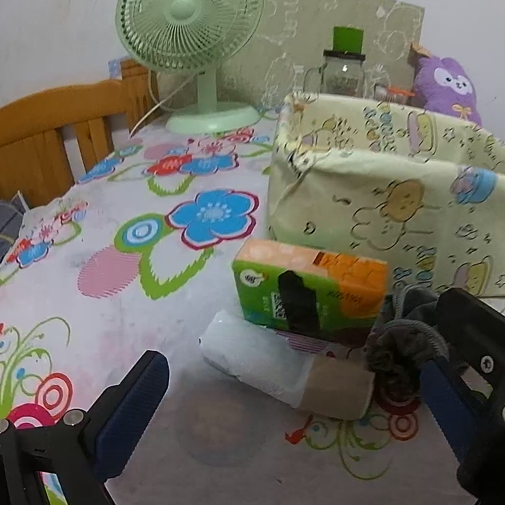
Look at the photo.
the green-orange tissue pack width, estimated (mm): 70
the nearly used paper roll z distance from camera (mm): 138
